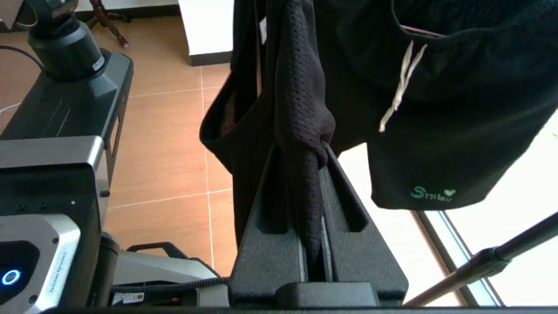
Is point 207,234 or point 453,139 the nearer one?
point 453,139

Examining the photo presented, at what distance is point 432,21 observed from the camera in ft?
1.408

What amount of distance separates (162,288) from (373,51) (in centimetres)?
86.0

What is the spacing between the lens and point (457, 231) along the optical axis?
1.189 m

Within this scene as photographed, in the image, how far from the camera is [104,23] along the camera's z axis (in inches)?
86.82

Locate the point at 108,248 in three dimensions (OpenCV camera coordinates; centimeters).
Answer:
(-25.4, 13.8, 42.7)

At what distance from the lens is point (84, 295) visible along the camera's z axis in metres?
0.324

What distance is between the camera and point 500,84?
41.3 centimetres

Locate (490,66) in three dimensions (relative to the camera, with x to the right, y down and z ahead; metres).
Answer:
(0.318, -0.134, 0.403)

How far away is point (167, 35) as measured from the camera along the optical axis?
87.71 inches

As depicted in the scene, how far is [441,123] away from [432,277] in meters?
0.894

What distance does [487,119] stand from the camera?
1.467 feet

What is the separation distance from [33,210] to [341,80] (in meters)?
0.536

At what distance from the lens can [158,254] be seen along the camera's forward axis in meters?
0.988

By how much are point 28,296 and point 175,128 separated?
1.384 meters

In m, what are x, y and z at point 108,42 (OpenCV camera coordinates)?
(-1.279, -0.895, 2.149)

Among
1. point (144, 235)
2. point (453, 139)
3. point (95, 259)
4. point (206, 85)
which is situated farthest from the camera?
point (206, 85)

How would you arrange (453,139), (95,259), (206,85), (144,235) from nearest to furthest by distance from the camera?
1. (95,259)
2. (453,139)
3. (144,235)
4. (206,85)

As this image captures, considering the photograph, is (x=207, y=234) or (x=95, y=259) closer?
(x=95, y=259)

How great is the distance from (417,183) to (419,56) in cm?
30.0

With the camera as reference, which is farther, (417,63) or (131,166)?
(131,166)

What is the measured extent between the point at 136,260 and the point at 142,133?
0.856 meters

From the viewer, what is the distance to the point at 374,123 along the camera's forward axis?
22.60 inches
